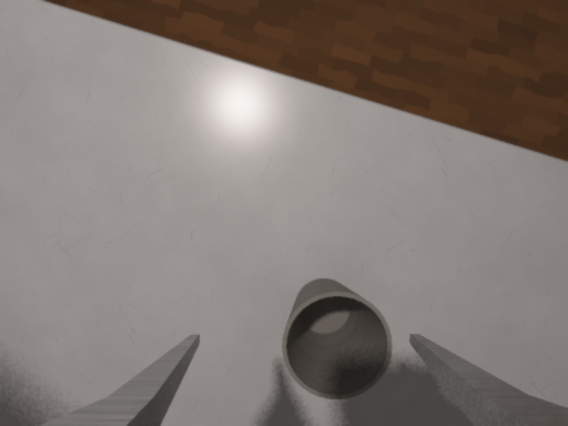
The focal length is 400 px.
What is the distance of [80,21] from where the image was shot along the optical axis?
35.2 cm

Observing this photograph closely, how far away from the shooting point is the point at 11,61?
1.161 ft

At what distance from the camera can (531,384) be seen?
0.371 meters

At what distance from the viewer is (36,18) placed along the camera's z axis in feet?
1.154

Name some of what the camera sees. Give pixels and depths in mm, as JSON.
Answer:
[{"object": "cup", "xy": [335, 341], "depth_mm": 348}]

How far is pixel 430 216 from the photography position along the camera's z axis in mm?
362

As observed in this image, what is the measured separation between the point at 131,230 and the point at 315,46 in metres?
0.819

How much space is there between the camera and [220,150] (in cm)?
35.9

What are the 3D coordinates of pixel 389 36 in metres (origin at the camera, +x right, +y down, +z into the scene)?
(0.269, -0.449, 1.016)

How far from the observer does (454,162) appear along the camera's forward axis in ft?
1.179

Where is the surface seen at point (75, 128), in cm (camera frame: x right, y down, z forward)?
(-18.6, -7.6, 35.7)

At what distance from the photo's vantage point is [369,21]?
1.014 m

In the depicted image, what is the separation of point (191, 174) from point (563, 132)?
1059 millimetres

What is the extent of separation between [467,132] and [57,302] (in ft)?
1.319

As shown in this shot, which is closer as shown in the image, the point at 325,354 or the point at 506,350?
the point at 325,354

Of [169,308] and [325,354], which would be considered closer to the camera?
[325,354]

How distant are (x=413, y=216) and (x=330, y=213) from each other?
0.247 feet

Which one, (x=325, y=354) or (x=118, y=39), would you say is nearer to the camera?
(x=325, y=354)
